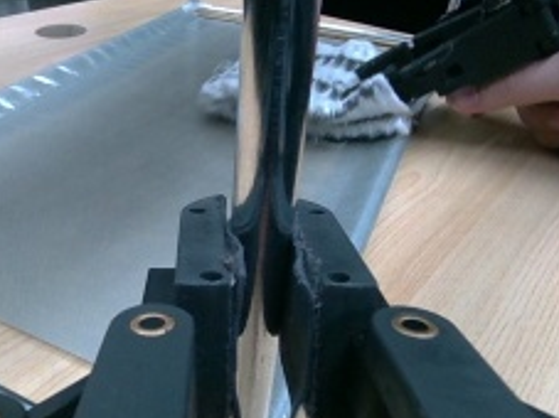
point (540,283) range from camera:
10.0 in
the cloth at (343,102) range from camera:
13.8 in
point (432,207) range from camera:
11.7 in
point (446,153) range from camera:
13.9 in
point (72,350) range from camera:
7.3 in
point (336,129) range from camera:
13.9 in
